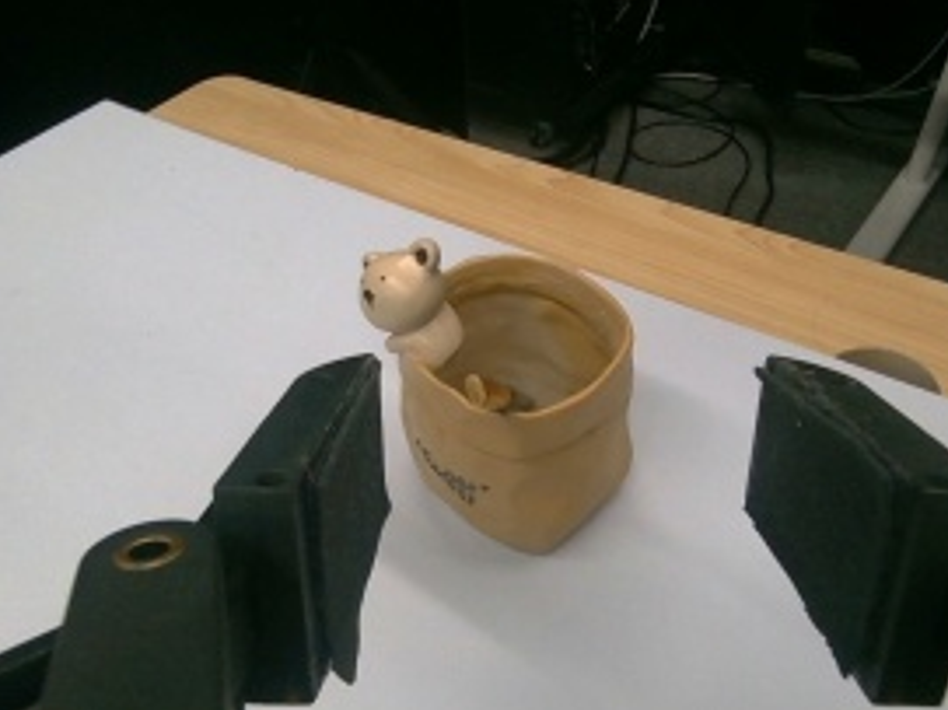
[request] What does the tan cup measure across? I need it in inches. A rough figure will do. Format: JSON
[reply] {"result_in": 3}
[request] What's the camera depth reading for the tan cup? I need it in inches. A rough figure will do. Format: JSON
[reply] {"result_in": 9}
